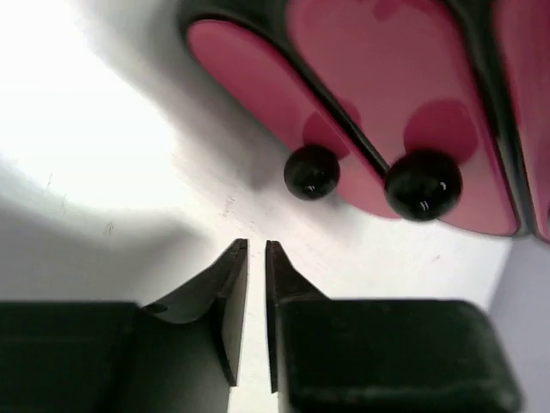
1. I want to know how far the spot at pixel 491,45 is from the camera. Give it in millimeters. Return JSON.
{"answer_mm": 75}
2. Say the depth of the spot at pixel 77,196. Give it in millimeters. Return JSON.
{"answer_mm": 141}
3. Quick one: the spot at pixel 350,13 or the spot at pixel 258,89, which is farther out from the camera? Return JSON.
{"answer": "spot at pixel 258,89"}
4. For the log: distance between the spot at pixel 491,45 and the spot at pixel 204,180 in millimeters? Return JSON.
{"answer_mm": 137}
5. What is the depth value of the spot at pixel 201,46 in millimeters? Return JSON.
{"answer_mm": 137}
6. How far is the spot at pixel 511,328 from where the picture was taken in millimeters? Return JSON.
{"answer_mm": 702}
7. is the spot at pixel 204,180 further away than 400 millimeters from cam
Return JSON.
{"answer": false}
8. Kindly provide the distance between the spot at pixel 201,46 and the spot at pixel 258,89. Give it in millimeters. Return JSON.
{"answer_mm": 29}
